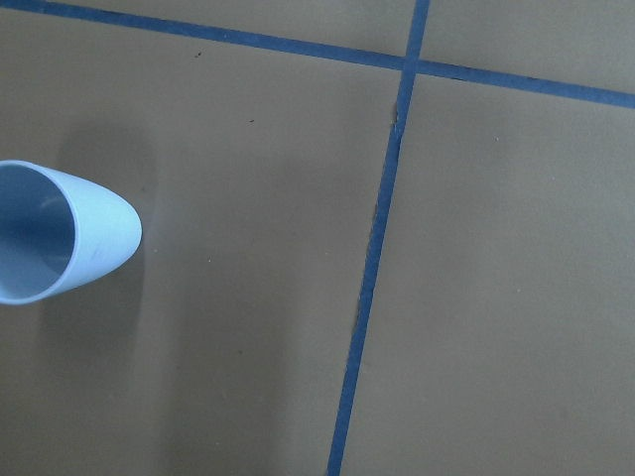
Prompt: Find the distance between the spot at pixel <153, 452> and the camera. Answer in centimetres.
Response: approx. 35.7 cm

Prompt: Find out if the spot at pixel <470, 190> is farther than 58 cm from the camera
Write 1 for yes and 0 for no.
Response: 0

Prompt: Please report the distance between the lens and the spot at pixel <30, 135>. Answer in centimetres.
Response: approx. 35.6 cm

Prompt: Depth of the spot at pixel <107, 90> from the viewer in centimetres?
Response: approx. 35.1 cm

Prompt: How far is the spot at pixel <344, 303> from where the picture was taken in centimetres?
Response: approx. 34.5 cm

